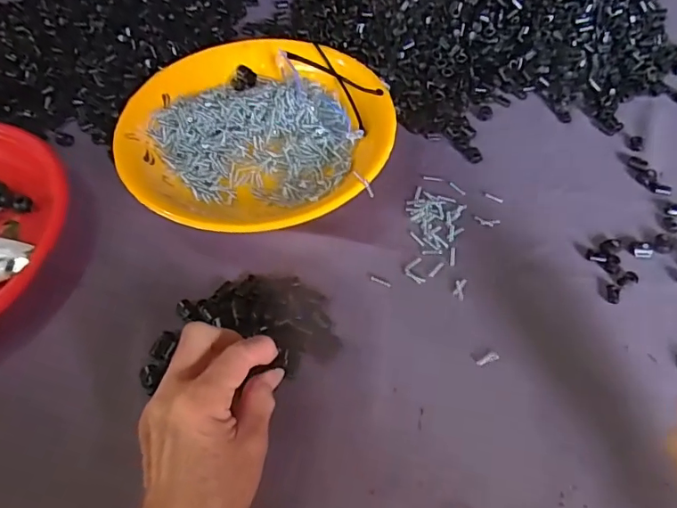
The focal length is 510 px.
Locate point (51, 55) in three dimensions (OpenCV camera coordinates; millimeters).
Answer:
(-293, -202, 504)

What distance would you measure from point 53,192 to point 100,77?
0.14 m

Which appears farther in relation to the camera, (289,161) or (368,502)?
(289,161)

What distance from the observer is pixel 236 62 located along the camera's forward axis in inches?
20.20

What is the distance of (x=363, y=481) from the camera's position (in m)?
0.32

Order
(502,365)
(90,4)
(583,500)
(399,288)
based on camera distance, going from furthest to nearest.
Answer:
(90,4)
(399,288)
(502,365)
(583,500)

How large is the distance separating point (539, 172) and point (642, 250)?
10.4 centimetres

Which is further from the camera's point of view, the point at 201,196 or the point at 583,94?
the point at 583,94

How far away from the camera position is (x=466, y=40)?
20.56 inches

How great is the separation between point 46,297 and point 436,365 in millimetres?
301

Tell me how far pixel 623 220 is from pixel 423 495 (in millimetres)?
274

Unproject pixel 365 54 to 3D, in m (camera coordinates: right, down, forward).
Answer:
(0.028, -0.205, 0.525)

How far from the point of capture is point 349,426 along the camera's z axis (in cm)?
33.2

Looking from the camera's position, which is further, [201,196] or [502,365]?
[201,196]

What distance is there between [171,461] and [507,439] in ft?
0.68

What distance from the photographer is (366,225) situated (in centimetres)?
41.9

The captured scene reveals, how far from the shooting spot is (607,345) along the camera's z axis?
0.37m

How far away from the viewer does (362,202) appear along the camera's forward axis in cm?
43.0

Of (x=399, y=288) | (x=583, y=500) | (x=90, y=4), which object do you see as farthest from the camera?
(x=90, y=4)

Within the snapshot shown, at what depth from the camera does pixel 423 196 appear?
17.32 inches

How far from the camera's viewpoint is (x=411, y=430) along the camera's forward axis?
33.4 cm

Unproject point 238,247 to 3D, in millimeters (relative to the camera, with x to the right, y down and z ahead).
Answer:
(-81, -5, 404)

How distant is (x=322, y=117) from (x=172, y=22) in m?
0.21
